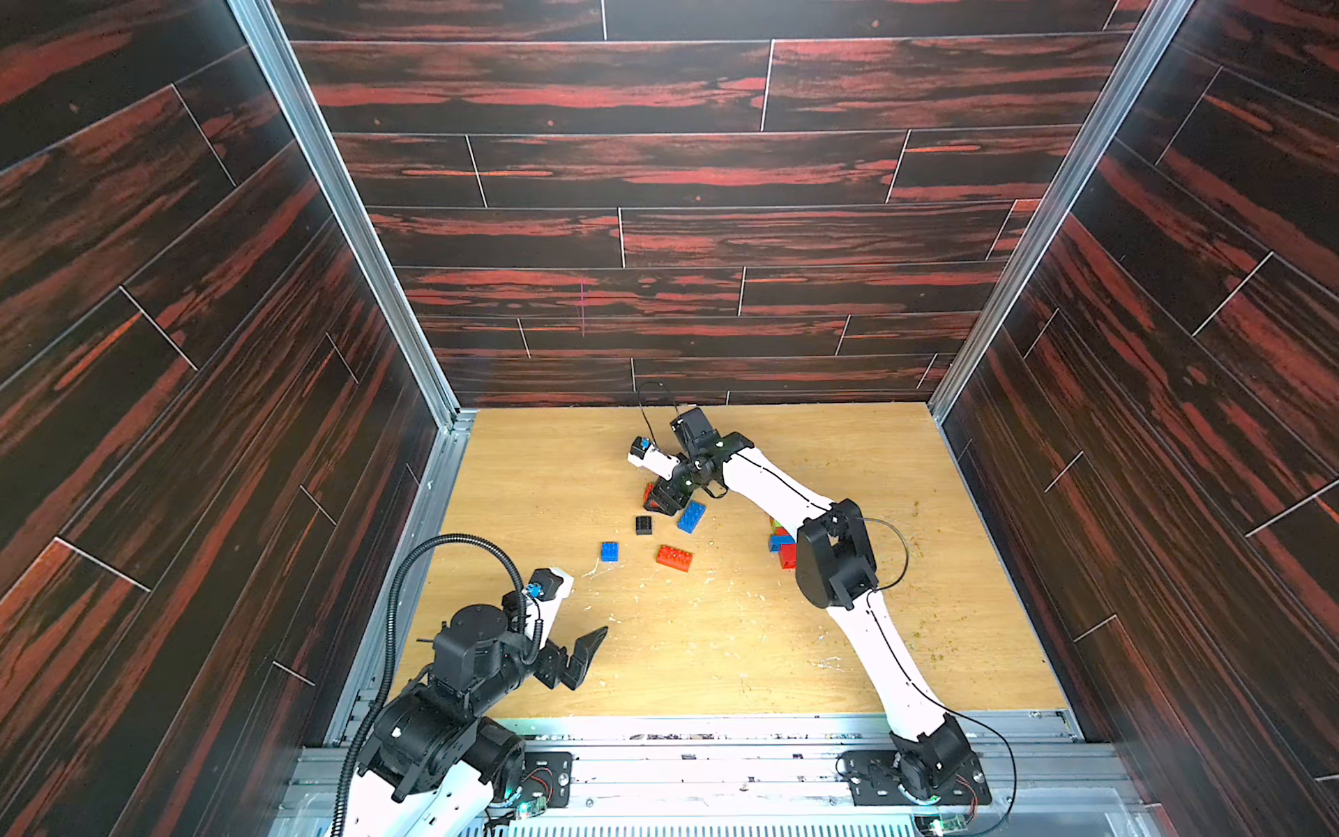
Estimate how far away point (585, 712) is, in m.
0.820
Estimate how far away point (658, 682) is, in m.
0.852
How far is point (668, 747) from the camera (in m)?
0.808
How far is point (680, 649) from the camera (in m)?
0.880
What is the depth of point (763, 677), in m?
0.854
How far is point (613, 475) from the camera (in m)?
1.112
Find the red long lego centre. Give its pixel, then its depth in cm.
(667, 556), 96.8 cm
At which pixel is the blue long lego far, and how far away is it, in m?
(690, 519), 1.022 m
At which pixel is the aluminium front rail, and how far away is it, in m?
(631, 775), 0.766 m
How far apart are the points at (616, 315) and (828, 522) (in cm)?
60.7
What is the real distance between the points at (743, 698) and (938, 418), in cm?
83.7
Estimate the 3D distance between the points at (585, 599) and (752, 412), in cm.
59.2
